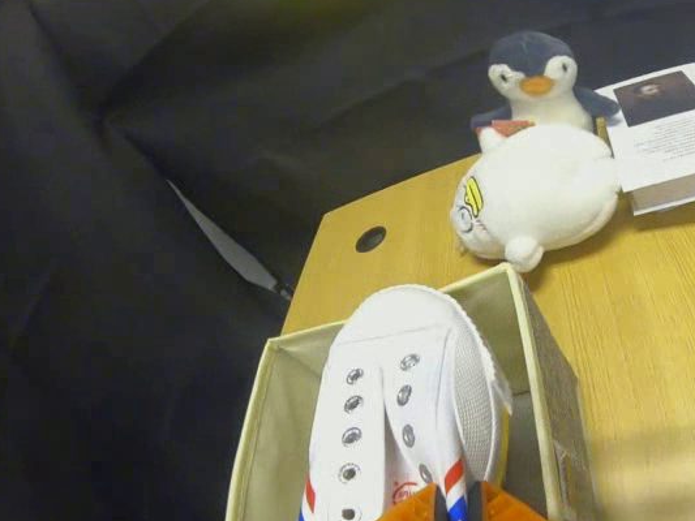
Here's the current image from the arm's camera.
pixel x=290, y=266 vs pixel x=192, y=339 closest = pixel x=192, y=339
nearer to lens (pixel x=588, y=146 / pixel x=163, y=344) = pixel x=588, y=146
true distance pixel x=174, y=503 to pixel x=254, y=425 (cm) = 74.1
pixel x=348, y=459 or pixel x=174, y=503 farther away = pixel x=174, y=503
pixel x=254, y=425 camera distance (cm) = 25.8
